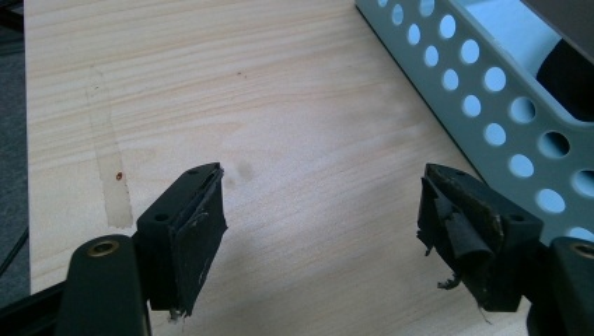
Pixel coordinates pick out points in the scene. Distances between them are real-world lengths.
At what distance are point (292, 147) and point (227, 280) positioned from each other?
0.222ft

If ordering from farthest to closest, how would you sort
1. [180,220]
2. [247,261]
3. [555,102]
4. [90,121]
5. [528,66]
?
1. [528,66]
2. [90,121]
3. [247,261]
4. [555,102]
5. [180,220]

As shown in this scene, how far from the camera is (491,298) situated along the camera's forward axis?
70 mm

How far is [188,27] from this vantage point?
0.19 meters

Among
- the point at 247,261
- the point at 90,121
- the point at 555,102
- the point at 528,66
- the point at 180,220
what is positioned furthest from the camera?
the point at 528,66

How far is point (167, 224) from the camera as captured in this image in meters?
0.07

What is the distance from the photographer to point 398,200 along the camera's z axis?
0.14 m

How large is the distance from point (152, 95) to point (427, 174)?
0.462ft

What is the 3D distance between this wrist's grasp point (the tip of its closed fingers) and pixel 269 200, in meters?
0.03

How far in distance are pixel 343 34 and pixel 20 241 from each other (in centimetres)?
106.4

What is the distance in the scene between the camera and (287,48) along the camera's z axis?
0.597 feet

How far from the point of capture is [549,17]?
8.0 cm

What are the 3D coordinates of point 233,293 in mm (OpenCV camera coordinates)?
(-25, 49, 119)

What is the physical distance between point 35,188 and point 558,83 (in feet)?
0.85

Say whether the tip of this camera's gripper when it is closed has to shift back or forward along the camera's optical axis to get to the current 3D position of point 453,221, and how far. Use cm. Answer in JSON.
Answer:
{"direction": "back", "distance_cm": 3.4}

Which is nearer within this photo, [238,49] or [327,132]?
[327,132]

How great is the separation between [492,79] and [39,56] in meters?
0.23

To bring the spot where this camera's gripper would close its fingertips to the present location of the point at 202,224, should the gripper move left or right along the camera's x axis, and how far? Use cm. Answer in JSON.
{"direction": "left", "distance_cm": 3.5}

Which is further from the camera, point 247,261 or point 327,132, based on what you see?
point 327,132

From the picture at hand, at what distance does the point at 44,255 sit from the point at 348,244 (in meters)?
0.12

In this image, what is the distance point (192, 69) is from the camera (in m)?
0.17

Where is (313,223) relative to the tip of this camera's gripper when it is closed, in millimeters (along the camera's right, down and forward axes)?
(-3, 17, 20)

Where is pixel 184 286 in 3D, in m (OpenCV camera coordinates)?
(-0.027, 0.028, 0.071)

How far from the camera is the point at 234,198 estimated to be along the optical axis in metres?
0.14

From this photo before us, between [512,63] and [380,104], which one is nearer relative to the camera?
[512,63]

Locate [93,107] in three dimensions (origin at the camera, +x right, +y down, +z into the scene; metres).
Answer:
(-0.105, -0.032, 0.155)

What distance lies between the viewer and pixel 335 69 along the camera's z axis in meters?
0.18
